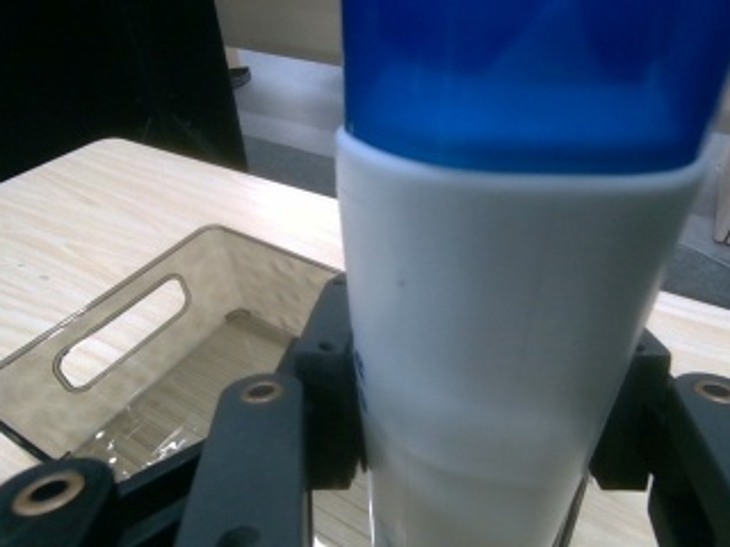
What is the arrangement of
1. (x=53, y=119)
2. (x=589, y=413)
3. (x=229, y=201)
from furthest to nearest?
(x=53, y=119) → (x=229, y=201) → (x=589, y=413)

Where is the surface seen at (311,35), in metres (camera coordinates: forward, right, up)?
(1.659, -0.174, 0.790)

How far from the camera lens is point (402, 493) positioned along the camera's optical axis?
3.03 inches

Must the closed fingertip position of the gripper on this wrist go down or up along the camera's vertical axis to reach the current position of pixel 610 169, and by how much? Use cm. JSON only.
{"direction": "up", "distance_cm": 1.6}

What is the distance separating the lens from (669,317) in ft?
1.128

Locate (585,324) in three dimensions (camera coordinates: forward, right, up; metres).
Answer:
(0.052, 0.024, -0.006)

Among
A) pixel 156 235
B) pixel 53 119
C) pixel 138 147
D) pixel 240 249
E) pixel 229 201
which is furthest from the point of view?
pixel 53 119

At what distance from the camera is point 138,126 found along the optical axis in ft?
4.365

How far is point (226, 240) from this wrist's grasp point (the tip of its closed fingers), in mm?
246

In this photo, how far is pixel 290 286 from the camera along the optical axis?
12.82 inches

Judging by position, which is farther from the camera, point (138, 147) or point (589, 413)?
point (138, 147)

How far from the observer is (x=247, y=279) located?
34.7 centimetres

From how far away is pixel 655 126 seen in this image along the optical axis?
4.1 centimetres

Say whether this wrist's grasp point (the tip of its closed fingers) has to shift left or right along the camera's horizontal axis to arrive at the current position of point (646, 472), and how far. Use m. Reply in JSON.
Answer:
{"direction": "right", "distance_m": 0.025}

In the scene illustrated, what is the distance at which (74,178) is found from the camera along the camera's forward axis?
0.545 m

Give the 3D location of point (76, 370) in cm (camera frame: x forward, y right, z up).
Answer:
(34.7, -19.0, -6.4)

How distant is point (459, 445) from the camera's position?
2.55 inches

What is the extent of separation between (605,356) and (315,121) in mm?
2141

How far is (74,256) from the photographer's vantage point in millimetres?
443

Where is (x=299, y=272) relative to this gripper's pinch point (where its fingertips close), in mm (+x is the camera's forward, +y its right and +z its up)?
(200, -59, 7)

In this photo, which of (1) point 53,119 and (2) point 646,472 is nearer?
(2) point 646,472

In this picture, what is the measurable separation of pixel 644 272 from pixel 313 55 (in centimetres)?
182.4

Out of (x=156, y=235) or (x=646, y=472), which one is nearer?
(x=646, y=472)

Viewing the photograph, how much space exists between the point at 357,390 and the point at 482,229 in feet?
0.128

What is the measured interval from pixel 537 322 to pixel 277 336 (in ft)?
1.034

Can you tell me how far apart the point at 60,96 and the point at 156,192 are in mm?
815
